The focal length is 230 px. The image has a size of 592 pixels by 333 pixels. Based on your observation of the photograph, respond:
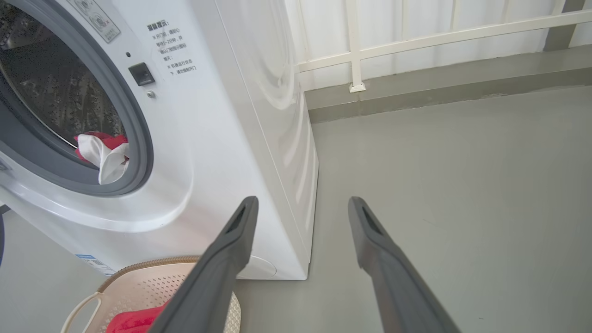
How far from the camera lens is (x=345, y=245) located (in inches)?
20.66

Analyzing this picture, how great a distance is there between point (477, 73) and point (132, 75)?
1.132 m

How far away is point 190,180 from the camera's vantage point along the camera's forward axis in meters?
0.319

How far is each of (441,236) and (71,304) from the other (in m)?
0.958

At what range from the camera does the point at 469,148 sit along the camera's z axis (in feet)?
2.180

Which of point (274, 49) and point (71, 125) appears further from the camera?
point (71, 125)

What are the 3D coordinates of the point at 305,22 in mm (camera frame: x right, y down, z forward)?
(39, -595, 906)

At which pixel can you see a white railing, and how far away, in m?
[354, 46], 0.897 m

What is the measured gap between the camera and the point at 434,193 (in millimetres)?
574

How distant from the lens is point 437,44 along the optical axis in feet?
2.869

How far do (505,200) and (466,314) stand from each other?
29.4 cm

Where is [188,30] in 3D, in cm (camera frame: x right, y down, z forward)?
(-9.4, -12.2, 19.4)

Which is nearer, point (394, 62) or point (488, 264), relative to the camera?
point (488, 264)

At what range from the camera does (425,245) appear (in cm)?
47.8

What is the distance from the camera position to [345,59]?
36.50 inches

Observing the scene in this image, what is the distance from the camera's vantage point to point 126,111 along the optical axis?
0.895ft

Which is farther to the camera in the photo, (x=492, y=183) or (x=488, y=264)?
(x=492, y=183)

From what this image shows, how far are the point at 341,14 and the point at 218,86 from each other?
87.0 cm
